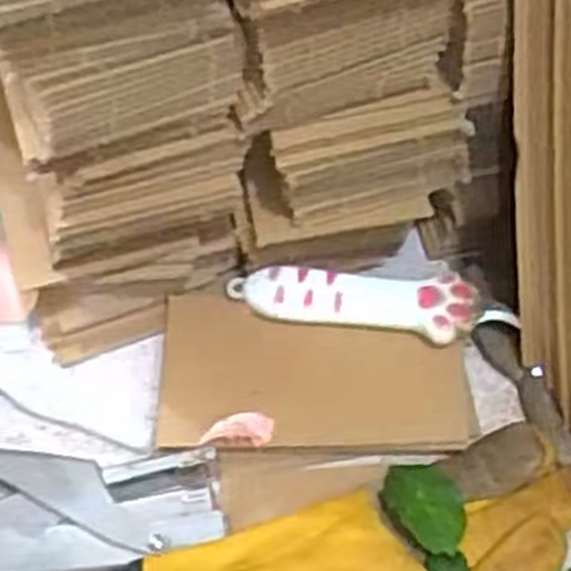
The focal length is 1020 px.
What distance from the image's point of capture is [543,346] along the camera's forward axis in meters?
0.458

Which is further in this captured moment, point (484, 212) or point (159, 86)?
point (484, 212)

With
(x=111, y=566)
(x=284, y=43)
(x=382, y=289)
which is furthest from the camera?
(x=382, y=289)

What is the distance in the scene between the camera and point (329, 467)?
1.532ft

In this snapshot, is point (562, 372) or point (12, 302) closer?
point (562, 372)

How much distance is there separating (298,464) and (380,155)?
14.7 centimetres

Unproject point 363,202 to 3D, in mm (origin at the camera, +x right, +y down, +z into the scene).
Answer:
(36, -38, 460)

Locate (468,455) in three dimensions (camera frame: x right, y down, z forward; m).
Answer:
(0.082, 0.076, 0.451)

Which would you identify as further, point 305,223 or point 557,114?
point 305,223

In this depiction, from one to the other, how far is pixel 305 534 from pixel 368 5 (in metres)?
0.214

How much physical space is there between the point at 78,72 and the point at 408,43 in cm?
12.8

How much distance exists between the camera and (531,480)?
1.444 feet

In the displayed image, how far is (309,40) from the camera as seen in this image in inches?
15.17

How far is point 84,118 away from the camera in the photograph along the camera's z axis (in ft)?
1.262

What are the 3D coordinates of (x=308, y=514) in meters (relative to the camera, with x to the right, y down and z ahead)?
(0.010, 0.097, 0.430)

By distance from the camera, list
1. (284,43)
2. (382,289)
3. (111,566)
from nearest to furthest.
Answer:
(284,43) → (111,566) → (382,289)

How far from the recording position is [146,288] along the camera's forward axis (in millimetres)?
500

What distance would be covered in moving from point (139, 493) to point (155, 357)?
79mm

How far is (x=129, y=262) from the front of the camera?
0.467 meters

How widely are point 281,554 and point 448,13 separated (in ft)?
0.748

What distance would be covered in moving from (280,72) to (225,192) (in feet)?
0.220

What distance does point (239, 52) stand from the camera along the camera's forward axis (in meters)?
0.389

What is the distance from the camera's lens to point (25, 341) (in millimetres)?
515
